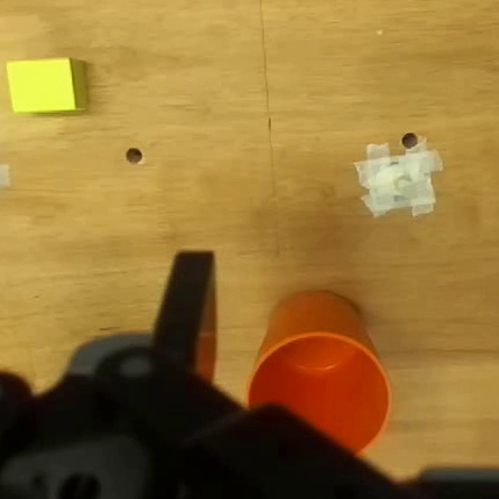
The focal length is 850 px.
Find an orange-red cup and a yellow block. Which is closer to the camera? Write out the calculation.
Orange-red cup: pixel (316, 373), depth ≈ 52.7 cm
Yellow block: pixel (48, 80), depth ≈ 46.0 cm
Depths: 46.0 < 52.7
Answer: yellow block
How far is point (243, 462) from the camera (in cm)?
8.9
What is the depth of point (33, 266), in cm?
51.8
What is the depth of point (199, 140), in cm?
49.5
